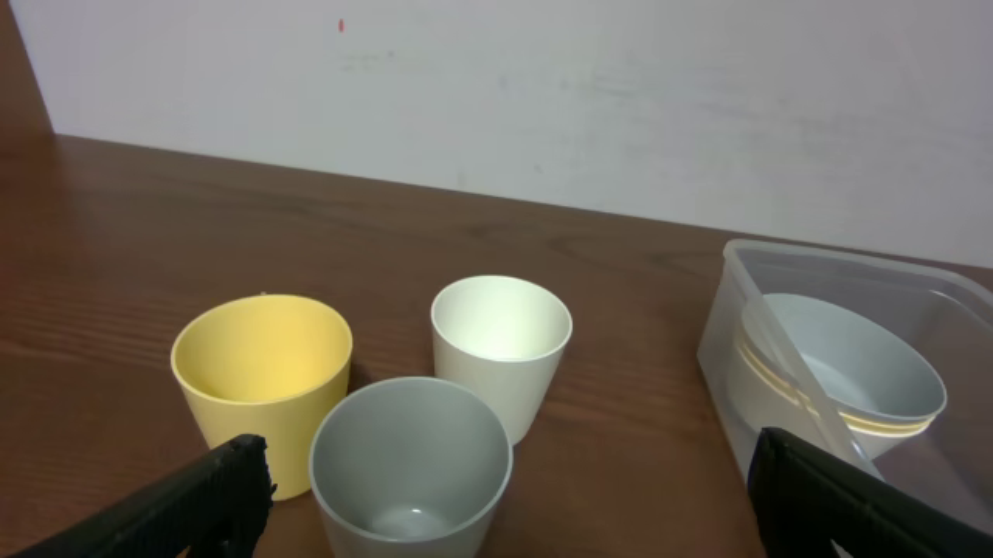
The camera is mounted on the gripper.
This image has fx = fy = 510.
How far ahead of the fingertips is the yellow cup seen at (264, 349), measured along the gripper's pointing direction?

0.154 meters

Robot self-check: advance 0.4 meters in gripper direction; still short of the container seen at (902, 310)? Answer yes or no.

No

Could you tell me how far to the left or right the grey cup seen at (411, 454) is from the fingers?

Left 0.043 meters

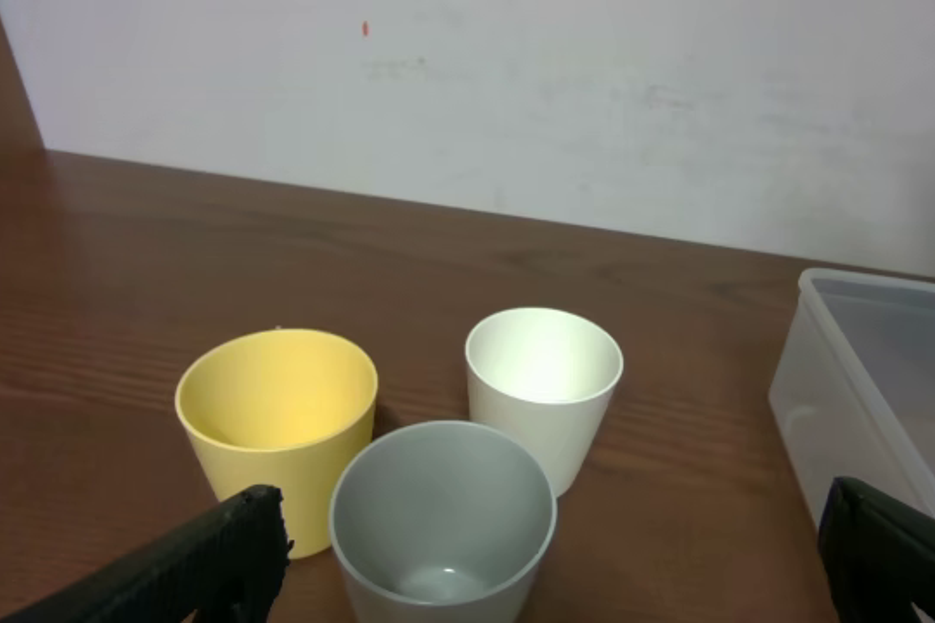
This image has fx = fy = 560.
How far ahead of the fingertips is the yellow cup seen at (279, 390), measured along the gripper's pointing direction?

0.154 meters

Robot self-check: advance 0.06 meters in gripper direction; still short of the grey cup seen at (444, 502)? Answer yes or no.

Yes

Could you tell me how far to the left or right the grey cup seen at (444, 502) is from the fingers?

Left 0.042 meters

